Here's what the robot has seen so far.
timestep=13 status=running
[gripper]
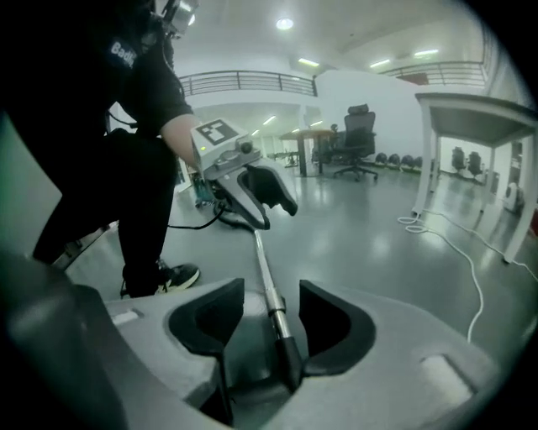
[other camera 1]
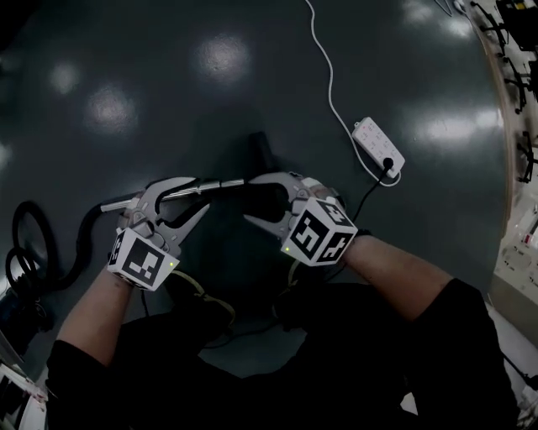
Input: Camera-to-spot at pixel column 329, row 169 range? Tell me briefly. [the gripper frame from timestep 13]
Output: Estimated at 2.74 m.
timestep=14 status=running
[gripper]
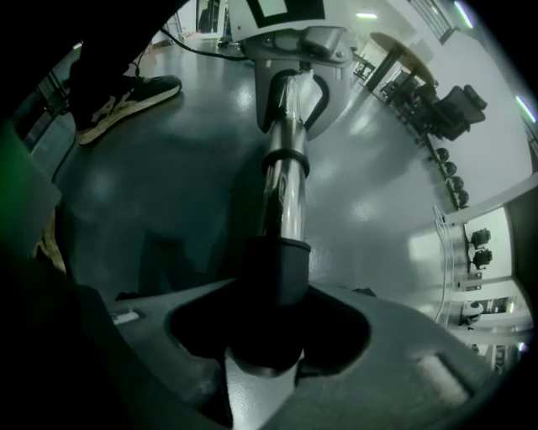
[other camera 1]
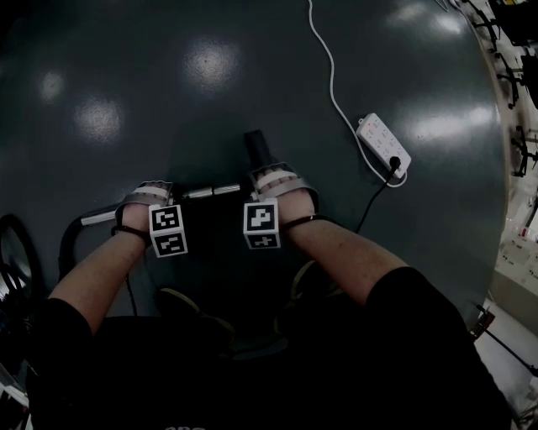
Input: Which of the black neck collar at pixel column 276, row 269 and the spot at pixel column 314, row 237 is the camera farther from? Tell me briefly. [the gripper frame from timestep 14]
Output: the spot at pixel column 314, row 237
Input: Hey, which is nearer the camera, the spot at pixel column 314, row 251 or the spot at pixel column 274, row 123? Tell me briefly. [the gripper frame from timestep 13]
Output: Closer: the spot at pixel column 314, row 251
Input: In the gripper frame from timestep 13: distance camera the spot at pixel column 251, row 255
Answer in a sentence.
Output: The spot at pixel column 251, row 255 sits about 0.54 m away.
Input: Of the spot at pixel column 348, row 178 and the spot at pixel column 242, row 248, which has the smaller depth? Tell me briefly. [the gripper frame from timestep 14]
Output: Going with the spot at pixel column 242, row 248.
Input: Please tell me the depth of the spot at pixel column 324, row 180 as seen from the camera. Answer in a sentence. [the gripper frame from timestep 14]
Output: The spot at pixel column 324, row 180 sits about 0.20 m away.
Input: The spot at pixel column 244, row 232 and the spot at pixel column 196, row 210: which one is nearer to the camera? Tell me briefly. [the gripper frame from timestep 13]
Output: Closer: the spot at pixel column 244, row 232
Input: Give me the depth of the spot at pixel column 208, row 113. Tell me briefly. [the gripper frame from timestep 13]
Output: Around 3.13 m.
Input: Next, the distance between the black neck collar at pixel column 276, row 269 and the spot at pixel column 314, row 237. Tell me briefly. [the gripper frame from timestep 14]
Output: Straight line: 0.11 m.
